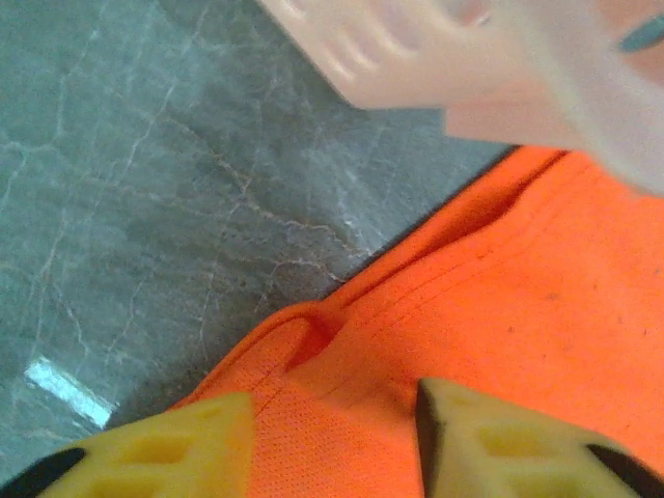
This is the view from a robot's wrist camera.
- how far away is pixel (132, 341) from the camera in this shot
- Approx. 109 mm.
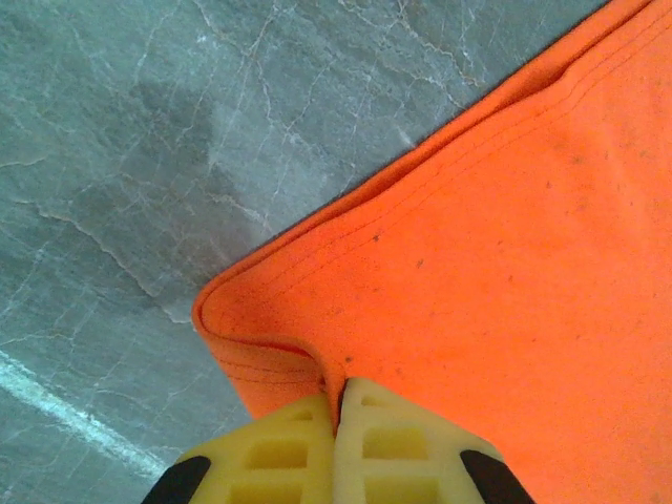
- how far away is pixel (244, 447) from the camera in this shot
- Approx. 68 mm.
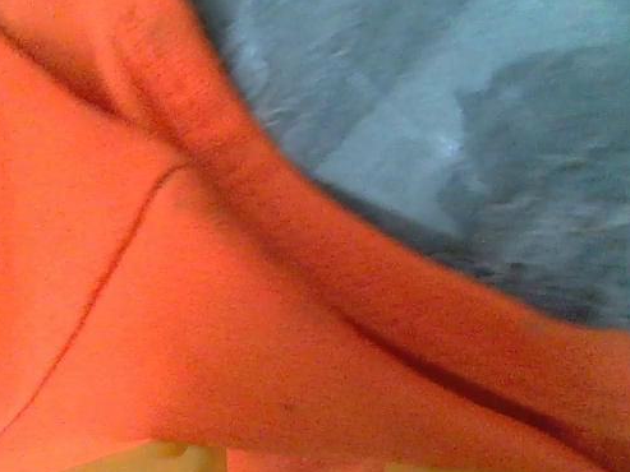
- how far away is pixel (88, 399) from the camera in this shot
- Approx. 99 mm.
